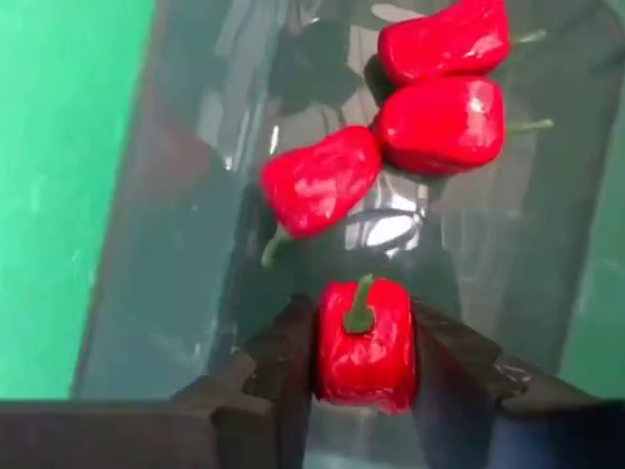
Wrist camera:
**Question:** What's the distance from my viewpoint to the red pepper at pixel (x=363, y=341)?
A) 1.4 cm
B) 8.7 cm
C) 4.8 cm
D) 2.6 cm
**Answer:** B)

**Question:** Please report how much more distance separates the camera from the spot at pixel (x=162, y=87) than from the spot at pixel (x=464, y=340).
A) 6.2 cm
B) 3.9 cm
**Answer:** A)

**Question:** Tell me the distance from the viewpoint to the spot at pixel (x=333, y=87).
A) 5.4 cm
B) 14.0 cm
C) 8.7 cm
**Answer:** B)

